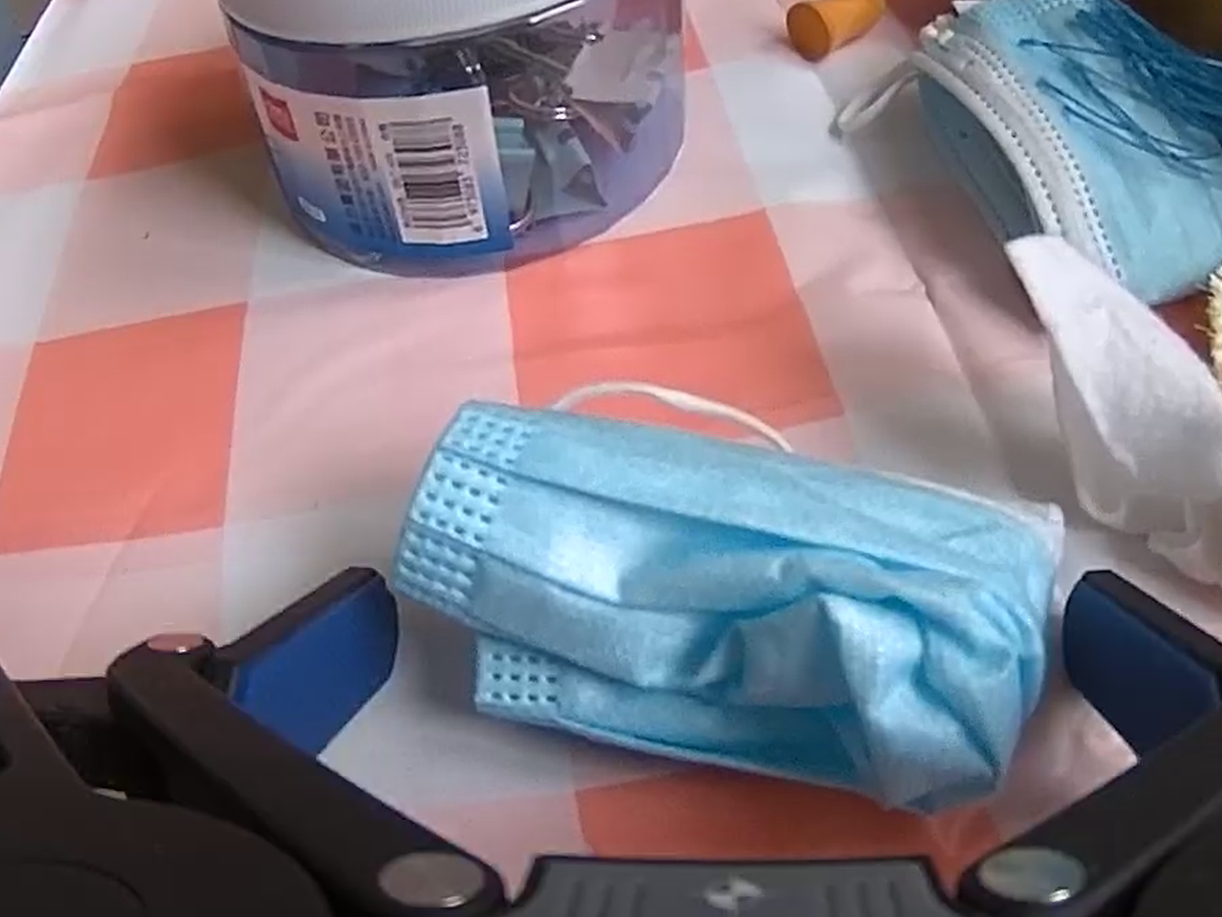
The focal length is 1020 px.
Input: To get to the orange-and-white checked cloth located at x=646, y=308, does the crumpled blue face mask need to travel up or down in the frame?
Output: Up
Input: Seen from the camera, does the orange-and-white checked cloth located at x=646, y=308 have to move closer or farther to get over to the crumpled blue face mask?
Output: Closer
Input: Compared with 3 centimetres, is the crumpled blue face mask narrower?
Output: No
